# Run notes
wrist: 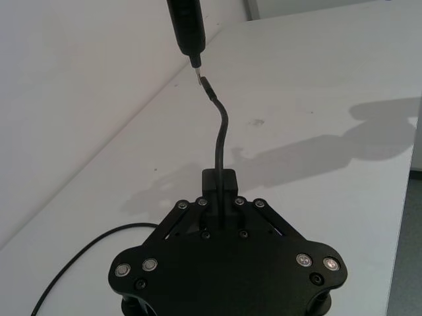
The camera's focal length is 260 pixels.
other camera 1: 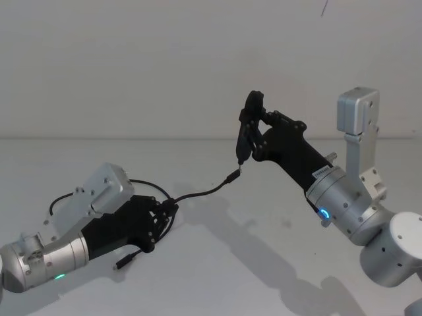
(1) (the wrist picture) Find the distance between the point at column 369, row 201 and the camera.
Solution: 26.8 centimeters
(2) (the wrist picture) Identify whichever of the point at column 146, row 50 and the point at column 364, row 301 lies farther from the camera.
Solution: the point at column 146, row 50
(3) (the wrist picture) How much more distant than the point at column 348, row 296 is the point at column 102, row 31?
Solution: 26.1 centimeters
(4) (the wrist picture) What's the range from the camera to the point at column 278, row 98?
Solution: 44.4 centimeters
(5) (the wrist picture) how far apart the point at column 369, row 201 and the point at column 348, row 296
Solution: 10.0 centimeters
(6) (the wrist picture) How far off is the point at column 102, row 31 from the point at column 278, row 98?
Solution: 34.7 centimeters
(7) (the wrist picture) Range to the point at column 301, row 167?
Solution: 32.8 centimeters
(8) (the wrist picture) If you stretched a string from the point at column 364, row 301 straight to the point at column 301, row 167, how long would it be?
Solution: 15.9 centimeters
